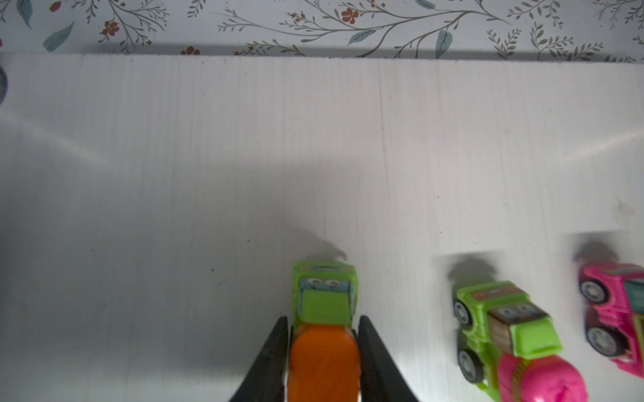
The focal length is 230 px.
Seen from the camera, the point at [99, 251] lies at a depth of 0.109 m.
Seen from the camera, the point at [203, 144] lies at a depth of 0.119 m.
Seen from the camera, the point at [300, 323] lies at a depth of 0.083 m.
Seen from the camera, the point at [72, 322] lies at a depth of 0.104 m.
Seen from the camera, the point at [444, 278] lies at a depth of 0.118 m.
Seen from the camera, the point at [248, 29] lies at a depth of 0.201 m.
